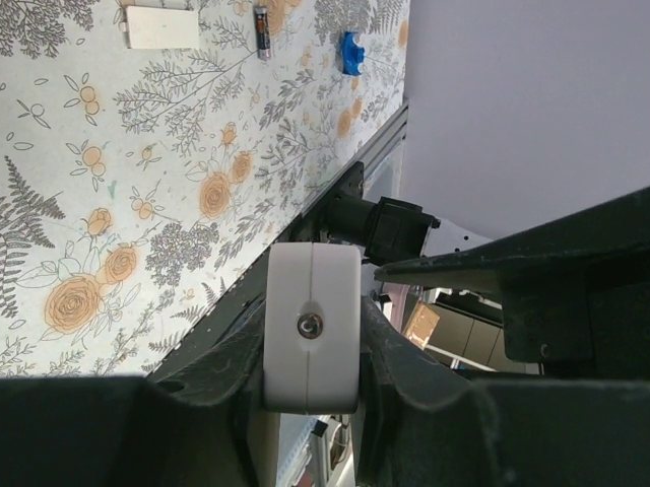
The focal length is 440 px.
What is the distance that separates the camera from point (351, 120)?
60.6 centimetres

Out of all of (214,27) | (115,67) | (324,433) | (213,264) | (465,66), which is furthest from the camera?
(324,433)

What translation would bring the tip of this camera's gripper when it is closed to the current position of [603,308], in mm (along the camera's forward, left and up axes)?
(33, -119, -7)

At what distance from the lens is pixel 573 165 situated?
728mm

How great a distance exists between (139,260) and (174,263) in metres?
0.039

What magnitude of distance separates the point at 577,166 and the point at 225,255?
2.023ft

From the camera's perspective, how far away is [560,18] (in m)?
0.618

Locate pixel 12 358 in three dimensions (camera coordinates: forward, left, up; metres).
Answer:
(0.261, 0.189, -0.070)

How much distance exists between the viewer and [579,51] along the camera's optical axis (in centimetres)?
63.0

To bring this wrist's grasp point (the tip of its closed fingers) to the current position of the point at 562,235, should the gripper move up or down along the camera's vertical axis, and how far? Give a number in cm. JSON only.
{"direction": "up", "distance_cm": 2.3}

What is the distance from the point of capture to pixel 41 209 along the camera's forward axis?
0.826 ft

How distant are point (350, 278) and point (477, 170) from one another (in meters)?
0.787

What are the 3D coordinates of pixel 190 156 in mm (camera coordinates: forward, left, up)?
(348, 107, 69)

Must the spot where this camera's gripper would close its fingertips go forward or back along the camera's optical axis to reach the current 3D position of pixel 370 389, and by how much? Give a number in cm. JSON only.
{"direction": "back", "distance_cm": 5.9}

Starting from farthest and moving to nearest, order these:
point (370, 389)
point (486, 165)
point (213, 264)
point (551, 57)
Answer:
1. point (486, 165)
2. point (551, 57)
3. point (213, 264)
4. point (370, 389)

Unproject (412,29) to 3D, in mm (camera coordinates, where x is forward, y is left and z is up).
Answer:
(721, -145, 354)

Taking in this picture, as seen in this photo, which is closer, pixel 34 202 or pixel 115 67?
pixel 34 202

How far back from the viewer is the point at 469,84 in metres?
0.731

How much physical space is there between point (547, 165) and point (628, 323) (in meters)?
0.656

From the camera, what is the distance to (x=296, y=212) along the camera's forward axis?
53.8cm

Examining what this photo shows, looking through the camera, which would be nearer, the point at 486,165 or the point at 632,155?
the point at 632,155

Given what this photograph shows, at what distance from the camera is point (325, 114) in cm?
53.1

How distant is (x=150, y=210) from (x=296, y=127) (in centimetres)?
20.8

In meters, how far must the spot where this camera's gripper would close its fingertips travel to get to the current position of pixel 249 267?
0.338

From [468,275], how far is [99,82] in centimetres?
23.7

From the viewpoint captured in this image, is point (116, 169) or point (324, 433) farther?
point (324, 433)

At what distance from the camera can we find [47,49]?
23.0cm
